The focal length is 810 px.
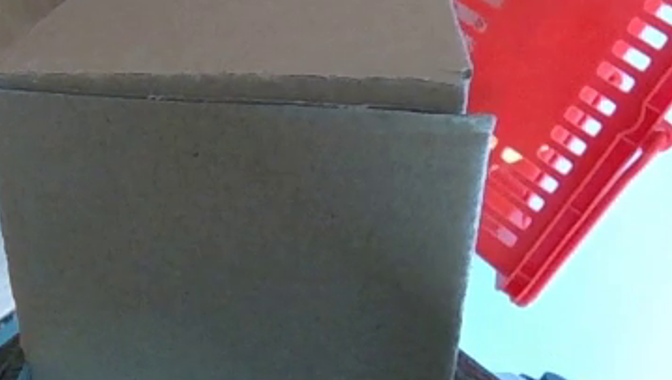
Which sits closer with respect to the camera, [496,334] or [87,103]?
[87,103]

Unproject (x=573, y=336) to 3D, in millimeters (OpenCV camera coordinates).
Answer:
(255, 160, 905)

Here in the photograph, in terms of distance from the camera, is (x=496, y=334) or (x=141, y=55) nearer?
(x=141, y=55)

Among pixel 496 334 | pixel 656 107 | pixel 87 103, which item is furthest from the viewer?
pixel 496 334

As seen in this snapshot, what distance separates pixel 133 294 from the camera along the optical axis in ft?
0.332

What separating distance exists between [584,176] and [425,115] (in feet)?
1.627

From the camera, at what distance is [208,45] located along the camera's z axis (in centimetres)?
9.6

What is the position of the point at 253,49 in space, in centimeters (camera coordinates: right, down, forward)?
(-1.0, -1.6, 9.6)

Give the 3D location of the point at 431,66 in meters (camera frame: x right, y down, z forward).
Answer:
(0.010, -0.014, 0.093)

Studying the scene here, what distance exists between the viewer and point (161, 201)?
3.72 inches

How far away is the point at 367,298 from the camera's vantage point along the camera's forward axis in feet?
0.334

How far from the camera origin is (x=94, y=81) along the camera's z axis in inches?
3.44

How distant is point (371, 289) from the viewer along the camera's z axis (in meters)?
0.101

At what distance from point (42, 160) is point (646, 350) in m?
0.897

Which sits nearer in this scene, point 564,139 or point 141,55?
point 141,55

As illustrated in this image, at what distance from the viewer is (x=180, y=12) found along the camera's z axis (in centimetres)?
11.0

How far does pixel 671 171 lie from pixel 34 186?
0.834 metres

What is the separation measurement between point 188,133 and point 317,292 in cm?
2.6

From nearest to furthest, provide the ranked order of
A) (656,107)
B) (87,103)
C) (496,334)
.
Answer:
(87,103)
(656,107)
(496,334)

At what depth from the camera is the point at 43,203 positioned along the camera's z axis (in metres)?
0.095

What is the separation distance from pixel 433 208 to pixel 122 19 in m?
0.047

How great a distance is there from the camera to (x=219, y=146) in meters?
0.091
